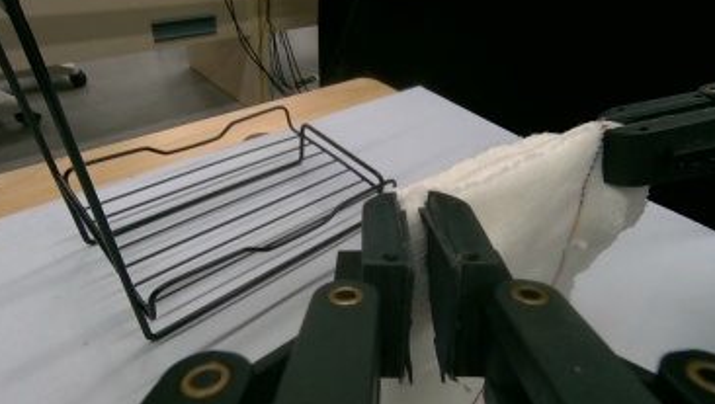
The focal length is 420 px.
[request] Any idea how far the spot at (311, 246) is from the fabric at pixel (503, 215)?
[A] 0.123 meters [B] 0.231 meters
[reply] B
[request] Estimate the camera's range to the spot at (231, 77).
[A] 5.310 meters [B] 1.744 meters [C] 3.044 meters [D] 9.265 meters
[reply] B
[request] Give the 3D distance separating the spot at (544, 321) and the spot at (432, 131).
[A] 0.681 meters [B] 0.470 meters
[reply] B
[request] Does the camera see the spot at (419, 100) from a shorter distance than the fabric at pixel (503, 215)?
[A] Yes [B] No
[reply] B
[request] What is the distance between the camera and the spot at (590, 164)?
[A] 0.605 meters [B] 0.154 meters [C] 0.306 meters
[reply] B
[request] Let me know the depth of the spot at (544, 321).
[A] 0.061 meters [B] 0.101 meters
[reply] A
